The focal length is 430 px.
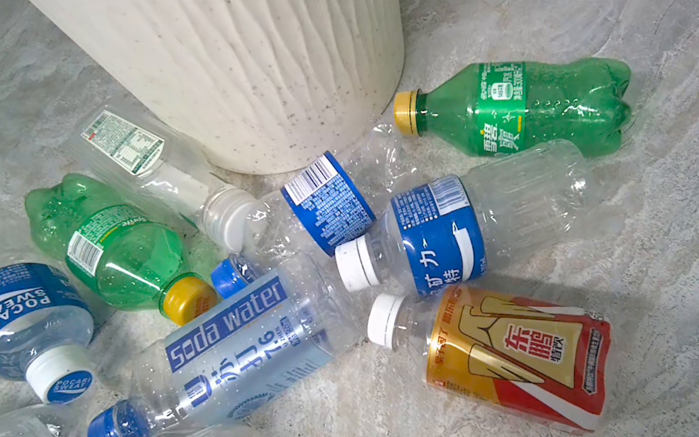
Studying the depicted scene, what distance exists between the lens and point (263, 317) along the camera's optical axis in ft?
0.83

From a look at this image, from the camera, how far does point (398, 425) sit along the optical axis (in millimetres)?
258

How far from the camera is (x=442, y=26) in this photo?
40.0cm

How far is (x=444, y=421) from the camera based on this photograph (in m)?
0.25

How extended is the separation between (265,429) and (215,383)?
59mm

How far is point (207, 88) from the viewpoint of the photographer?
0.945ft

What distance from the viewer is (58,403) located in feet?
0.96

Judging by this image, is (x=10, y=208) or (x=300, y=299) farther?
(x=10, y=208)

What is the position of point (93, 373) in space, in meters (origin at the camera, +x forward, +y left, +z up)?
(0.311, 0.167, -0.098)

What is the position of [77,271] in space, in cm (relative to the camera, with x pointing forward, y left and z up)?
(32.0, 17.9, -3.5)

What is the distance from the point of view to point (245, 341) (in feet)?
0.82

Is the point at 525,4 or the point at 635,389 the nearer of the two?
the point at 635,389

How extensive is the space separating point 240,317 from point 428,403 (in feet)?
0.41

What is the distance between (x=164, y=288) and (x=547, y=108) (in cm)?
27.2

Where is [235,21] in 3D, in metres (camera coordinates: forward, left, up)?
(0.253, 0.059, 0.099)

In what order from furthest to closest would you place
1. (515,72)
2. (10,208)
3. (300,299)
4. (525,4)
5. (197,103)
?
(10,208), (525,4), (197,103), (515,72), (300,299)

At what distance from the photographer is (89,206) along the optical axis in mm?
334

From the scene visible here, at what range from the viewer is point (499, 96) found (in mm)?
276

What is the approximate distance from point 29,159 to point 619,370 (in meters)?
0.54

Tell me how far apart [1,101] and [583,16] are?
590mm

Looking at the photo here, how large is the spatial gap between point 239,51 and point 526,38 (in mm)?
245

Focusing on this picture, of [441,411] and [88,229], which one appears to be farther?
[88,229]

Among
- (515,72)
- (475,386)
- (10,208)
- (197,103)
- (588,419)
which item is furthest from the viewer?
(10,208)
